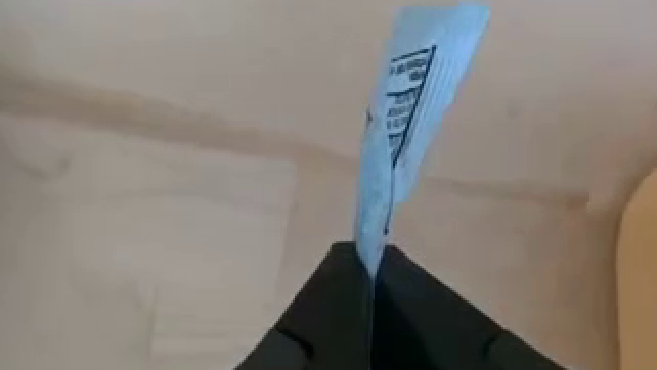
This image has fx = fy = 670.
Give me the depth of the spot at (211, 166). Measure in cm. No need to be exact. Tell me briefly.
About 20 centimetres.
Length of the straight line joining the spot at (522, 330) and the spot at (606, 258)? Measure in cm. No need to be exact. Tell me briefly.
~4 centimetres
What is the distance between the camera and the spot at (250, 137)? Measure in cm. No need to be exact. Answer in a sentence.
The camera is 20 centimetres from the spot at (250, 137).
What depth does the camera see the spot at (299, 215) at? Measure in cm. No need to be exact. Tell me briefly.
Depth: 21 centimetres.
Tell me the distance from the camera to the spot at (606, 258). Measure in cm. No need to be exact. Answer in a sentence.
The depth is 21 centimetres.
